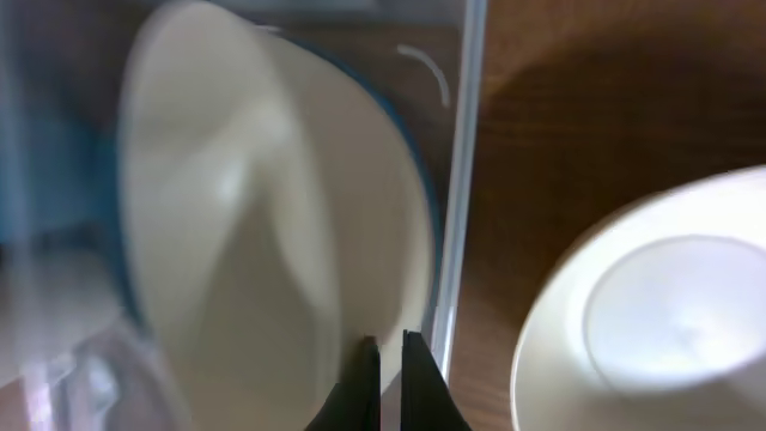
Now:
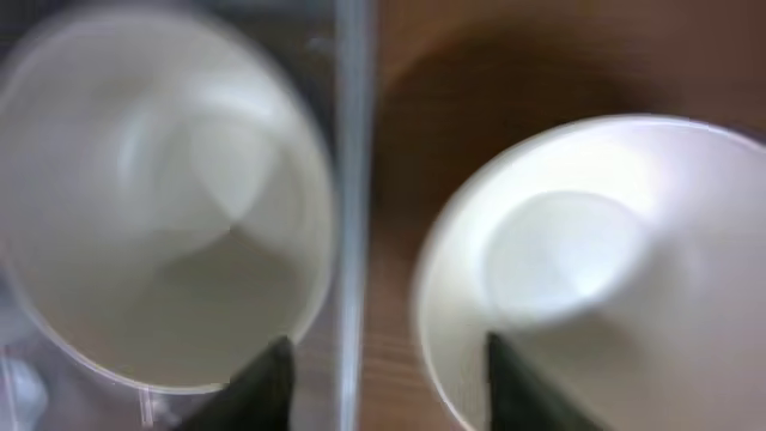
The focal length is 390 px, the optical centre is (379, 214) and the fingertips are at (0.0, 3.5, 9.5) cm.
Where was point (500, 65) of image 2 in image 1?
[626, 80]
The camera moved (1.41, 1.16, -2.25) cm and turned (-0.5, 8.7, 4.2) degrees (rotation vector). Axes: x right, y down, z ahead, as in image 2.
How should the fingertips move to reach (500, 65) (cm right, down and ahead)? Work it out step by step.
In image 1: (626, 80)
Lens distortion: small
With the camera's turn undone = (626, 80) rotated by (0.5, -8.7, -4.2) degrees = (541, 72)
Disparity in x = 541 − 500 = 41 px
Pixels from centre = 541 − 379 = 162 px
Depth = (focal length × move right − pixels from centre × move ahead) ÷ disparity = (390 × 1.41 − 162 × (-2.25)) ÷ 41 = (549.9 − (-364.5)) ÷ 41 = 914.4 ÷ 41 = 22.3 cm
Right of the camera = (x − centre x) × depth ÷ focal length = (500 − 379) × 22.3 ÷ 390 = 6.9 cm
Down from the camera = (y − centre y) × depth ÷ focal length = (65 − 214) × 22.3 ÷ 390 = -8.5 cm
Offset = (right, down, depth) − fingertips = (6.9, -8.5, 22.3) − (0.0, 3.5, 9.5) = (6.9, -12.0, 12.8) cm
Between the fingers? no
